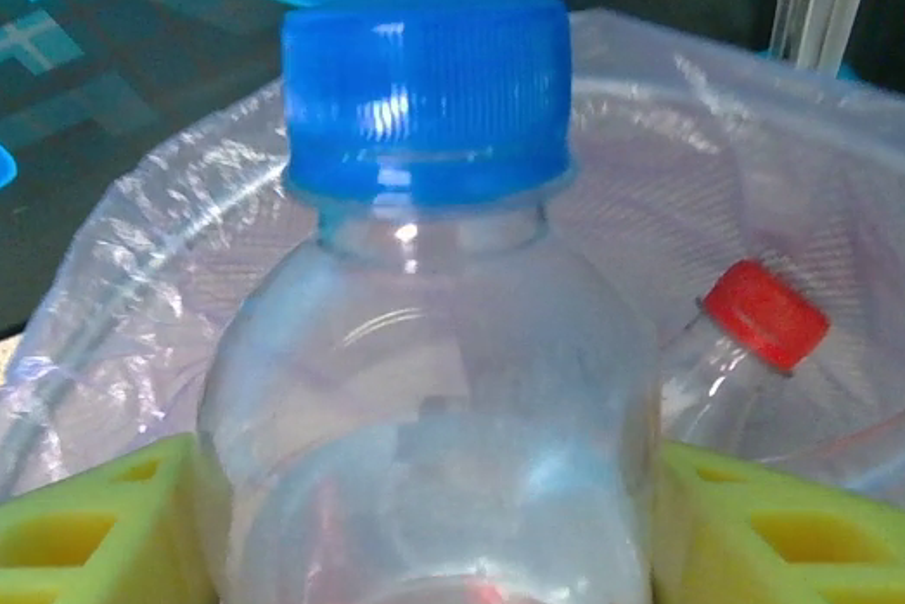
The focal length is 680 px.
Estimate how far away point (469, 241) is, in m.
0.074
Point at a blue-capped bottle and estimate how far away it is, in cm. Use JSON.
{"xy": [428, 374], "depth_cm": 6.8}
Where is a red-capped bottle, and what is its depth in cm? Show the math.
Location: (748, 340)
Opposite edges: (687, 328), (767, 390)
Size in pixels = √((767 − 687)² + (390 − 328)²) = 101 px
Real size ≈ 2.6 cm
Depth = focal length × real size ÷ size in pixels = 680 × 2.6 ÷ 101 = 17.5 cm
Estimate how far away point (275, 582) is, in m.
0.066
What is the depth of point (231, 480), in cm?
7.1
